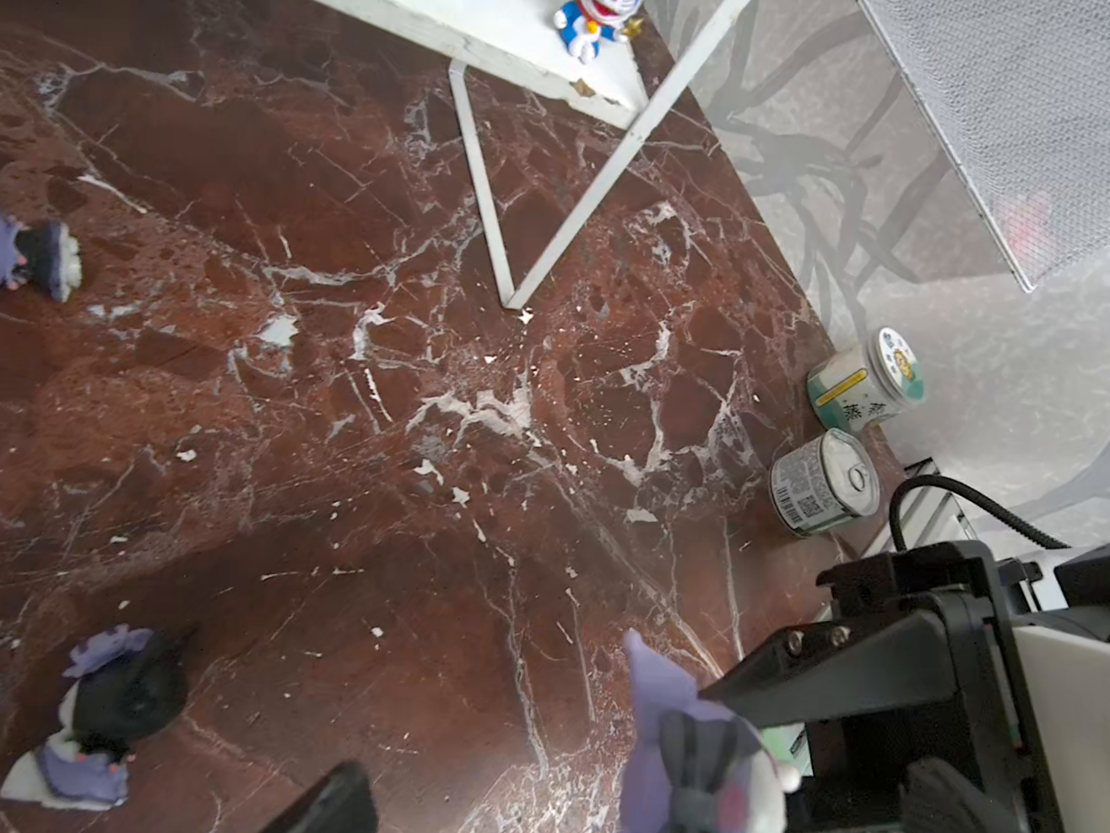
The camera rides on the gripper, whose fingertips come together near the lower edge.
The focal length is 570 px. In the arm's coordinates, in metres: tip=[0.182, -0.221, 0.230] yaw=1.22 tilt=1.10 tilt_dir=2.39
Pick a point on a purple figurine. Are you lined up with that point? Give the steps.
Purple figurine: at (701, 780)
Where the gripper would land if it went straight down: (329, 803)
Error right in the picture: about 0.016 m
Error up in the picture: about 0.003 m
Picture right, in the arm's axes = (cos(yaw), sin(yaw)) = (cos(1.22), sin(1.22)) = (0.344, 0.939)
Picture up, in the arm's axes = (-sin(yaw), cos(yaw)) = (-0.939, 0.344)
Move = error right * picture right + error up * picture up = 0.016 * (0.344, 0.939) + 0.003 * (-0.939, 0.344) = (0.003, 0.016) m
Target = tip + move = (0.182, -0.221) + (0.003, 0.016) = (0.185, -0.205) m
Length of the move = sqrt(0.003^2 + 0.016^2) = 0.016 m
Lined up (within 0.02 m)? 0.016 < 0.02, so yes
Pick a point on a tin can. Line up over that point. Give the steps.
Tin can: at (825, 477)
Where the gripper would land if it went straight down: (329, 803)
Error right in the picture: about 0.304 m
Error up in the picture: about 0.213 m
Picture right, in the arm's axes = (cos(yaw), sin(yaw)) = (cos(1.22), sin(1.22)) = (0.344, 0.939)
Picture up, in the arm's axes = (-sin(yaw), cos(yaw)) = (-0.939, 0.344)
Move = error right * picture right + error up * picture up = 0.304 * (0.344, 0.939) + 0.213 * (-0.939, 0.344) = (-0.095, 0.359) m
Target = tip + move = (0.182, -0.221) + (-0.095, 0.359) = (0.087, 0.138) m
Length of the move = sqrt((-0.095)^2 + 0.359^2) = 0.371 m
Lined up before moving (within 0.02 m)? 0.371 >= 0.02, so no
